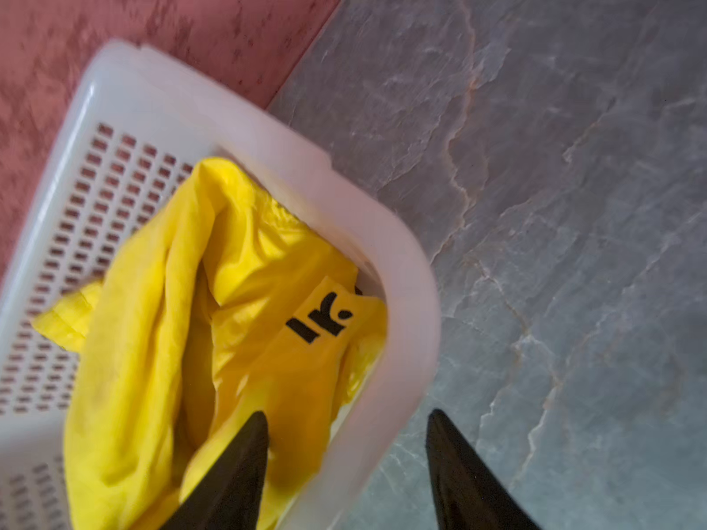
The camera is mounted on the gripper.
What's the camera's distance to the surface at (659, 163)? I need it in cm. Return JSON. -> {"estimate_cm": 14.2}
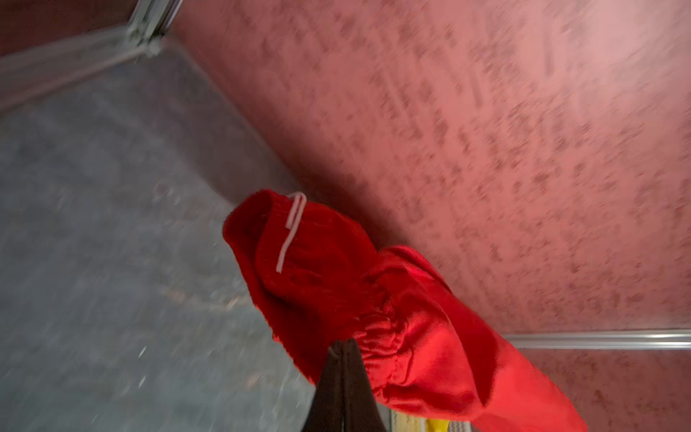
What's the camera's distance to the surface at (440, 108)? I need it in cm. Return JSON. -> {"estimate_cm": 40.7}
